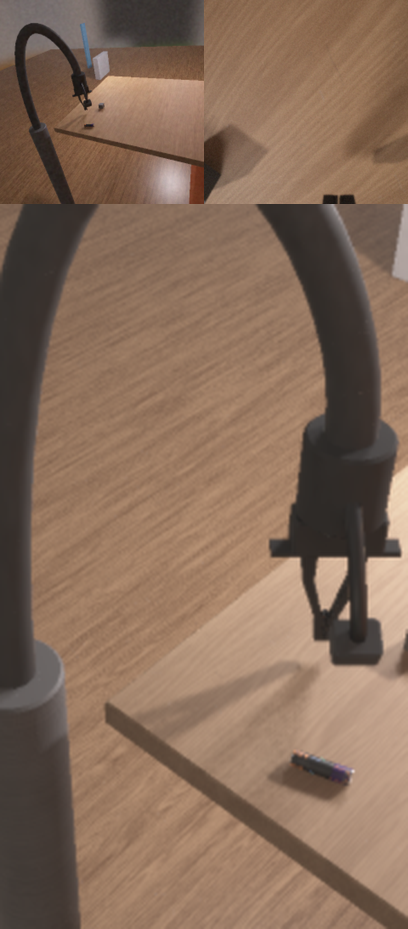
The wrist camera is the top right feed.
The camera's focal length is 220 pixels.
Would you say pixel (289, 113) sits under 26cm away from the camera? yes
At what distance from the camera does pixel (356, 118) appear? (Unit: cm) around 10.9cm
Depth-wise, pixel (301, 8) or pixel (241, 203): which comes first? pixel (301, 8)
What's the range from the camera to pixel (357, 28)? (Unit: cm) around 9.1cm
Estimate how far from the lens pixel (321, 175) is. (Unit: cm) around 12.6cm
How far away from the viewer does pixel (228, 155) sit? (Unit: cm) around 12.8cm
